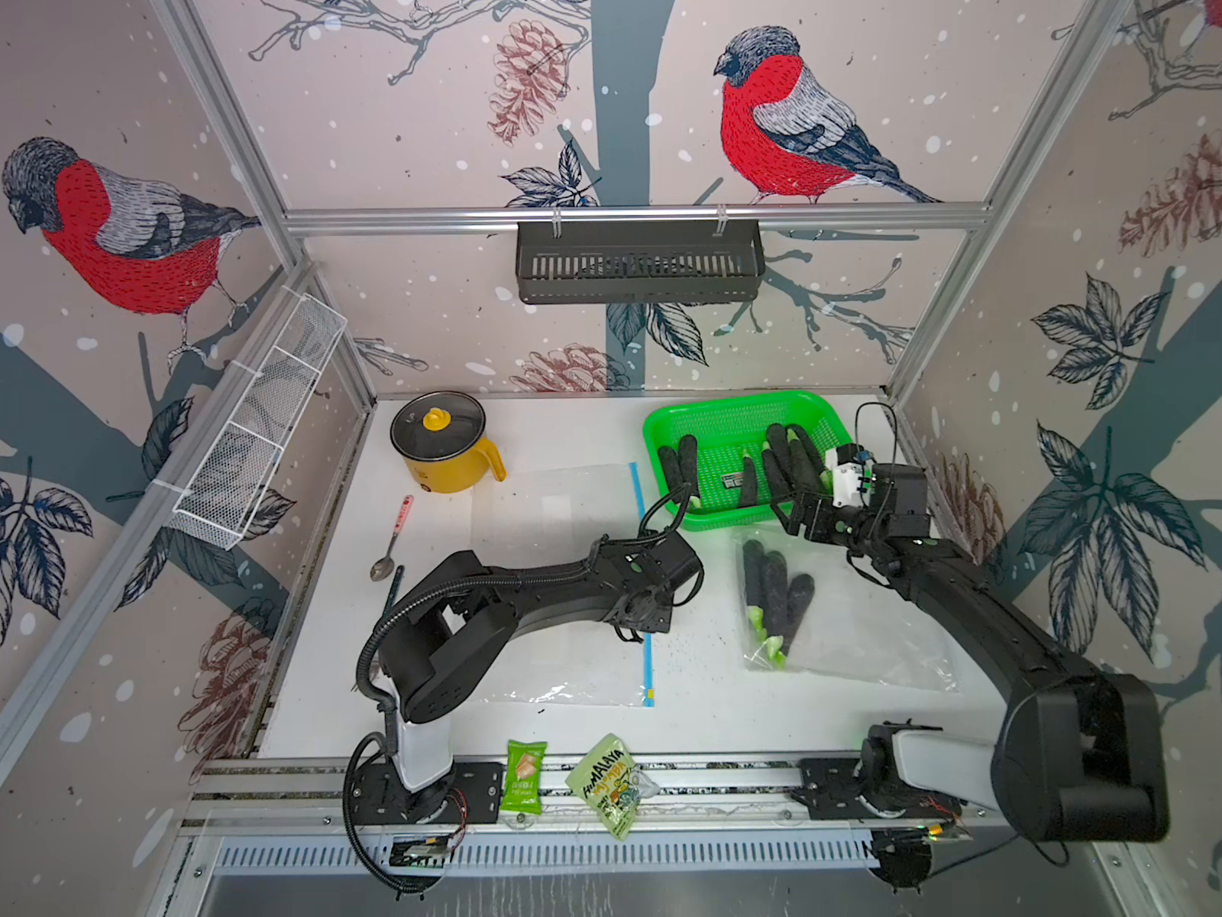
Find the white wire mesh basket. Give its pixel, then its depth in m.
(233, 470), 0.828 m
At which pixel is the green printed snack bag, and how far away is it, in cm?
(606, 775), 75.1 cm
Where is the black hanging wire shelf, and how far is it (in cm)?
(599, 264), 108.3 cm
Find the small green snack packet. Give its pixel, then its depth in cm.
(523, 792), 73.5 cm
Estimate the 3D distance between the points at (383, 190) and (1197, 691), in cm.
128.4
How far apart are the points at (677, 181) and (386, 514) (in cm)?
78.6
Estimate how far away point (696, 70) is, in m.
0.820
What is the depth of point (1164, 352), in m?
0.631
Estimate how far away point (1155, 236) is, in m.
0.642
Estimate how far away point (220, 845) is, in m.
0.718
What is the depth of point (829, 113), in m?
0.856
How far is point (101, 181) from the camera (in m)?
0.639
